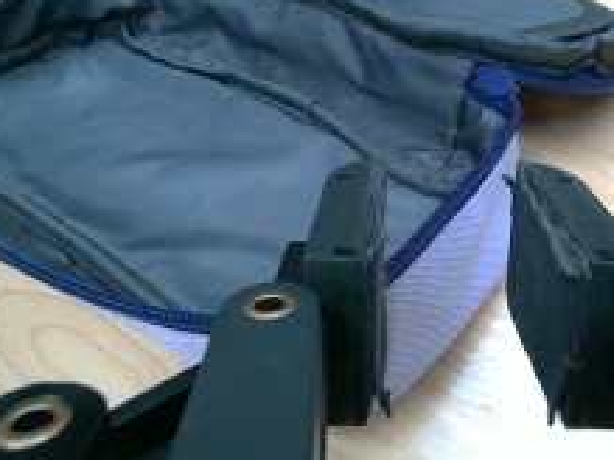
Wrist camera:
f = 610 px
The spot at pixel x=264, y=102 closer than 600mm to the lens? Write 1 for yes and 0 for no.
1
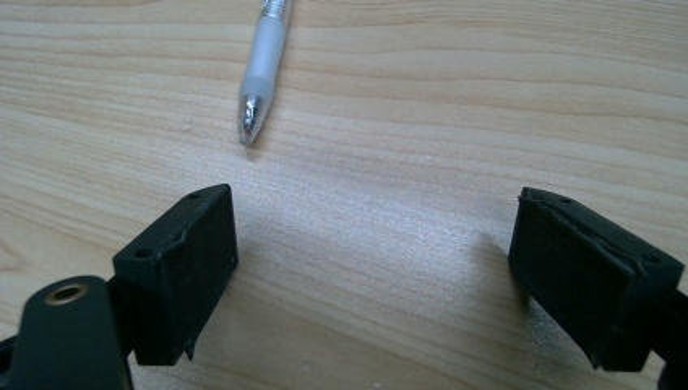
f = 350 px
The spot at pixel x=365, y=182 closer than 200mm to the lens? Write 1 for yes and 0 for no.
1
